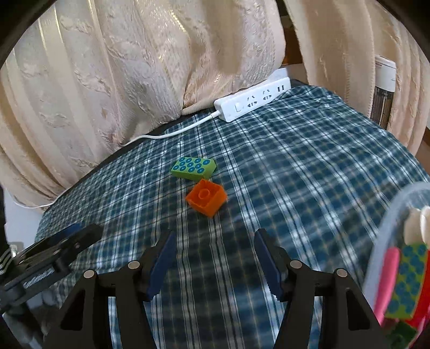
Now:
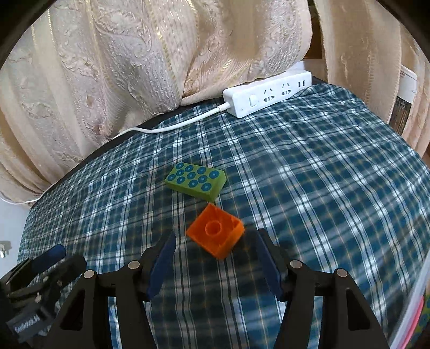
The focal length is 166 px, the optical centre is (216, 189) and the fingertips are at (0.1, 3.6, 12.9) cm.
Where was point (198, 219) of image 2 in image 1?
[194, 189]
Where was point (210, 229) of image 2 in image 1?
[202, 194]
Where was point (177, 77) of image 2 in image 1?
[177, 92]
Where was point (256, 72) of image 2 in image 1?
[238, 84]
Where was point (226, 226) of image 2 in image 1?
[213, 191]
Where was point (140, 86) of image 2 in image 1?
[147, 100]
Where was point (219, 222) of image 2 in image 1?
[208, 189]
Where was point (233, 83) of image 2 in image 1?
[221, 94]
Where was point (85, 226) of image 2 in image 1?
[104, 214]
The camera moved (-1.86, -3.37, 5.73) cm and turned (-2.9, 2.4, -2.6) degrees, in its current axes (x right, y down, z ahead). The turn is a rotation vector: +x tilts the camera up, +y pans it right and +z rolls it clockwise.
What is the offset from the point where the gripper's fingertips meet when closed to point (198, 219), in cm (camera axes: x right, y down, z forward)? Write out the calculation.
In image 1: (194, 189)
Lens distortion: small
Corrected for the turn = (194, 189) rotated by (2.9, -2.4, 2.6) degrees = (187, 179)
Parallax in y = 179 - 219 = -40 px
Pixels from centre = 179 - 189 = -10 px
Depth = (focal length * move down - pixels from centre * move ahead) / parallax = (166 * (-3.37) - (-10) * 5.73) / (-40) = (-559.42 - (-57.3)) / (-40) = -502.12 / (-40) = 12.6 cm
Right of the camera = (x - centre x) * depth / focal length = (198 - 216) * 12.6 / 166 = -1.4 cm
Down from the camera = (y - centre y) * depth / focal length = (219 - 189) * 12.6 / 166 = 2.3 cm
Offset = (right, down, depth) - fingertips = (-1.4, 2.3, 12.6) - (0.1, 3.6, 12.9) = (-1.5, -1.3, -0.3) cm
Between the fingers? maybe
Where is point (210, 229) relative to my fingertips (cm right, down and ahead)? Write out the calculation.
In image 1: (202, 194)
Lens distortion: small
Corrected for the turn = (202, 194) rotated by (2.9, -2.4, 2.6) degrees = (195, 185)
Parallax in y = 185 - 229 = -44 px
Pixels from centre = 185 - 189 = -4 px
Depth = (focal length * move down - pixels from centre * move ahead) / parallax = (166 * (-3.37) - (-4) * 5.73) / (-44) = (-559.42 - (-22.92)) / (-44) = -536.5 / (-44) = 12.2 cm
Right of the camera = (x - centre x) * depth / focal length = (210 - 216) * 12.2 / 166 = -0.4 cm
Down from the camera = (y - centre y) * depth / focal length = (229 - 189) * 12.2 / 166 = 2.9 cm
Offset = (right, down, depth) - fingertips = (-0.4, 2.9, 12.2) - (0.1, 3.6, 12.9) = (-0.5, -0.7, -0.7) cm
Between the fingers? yes
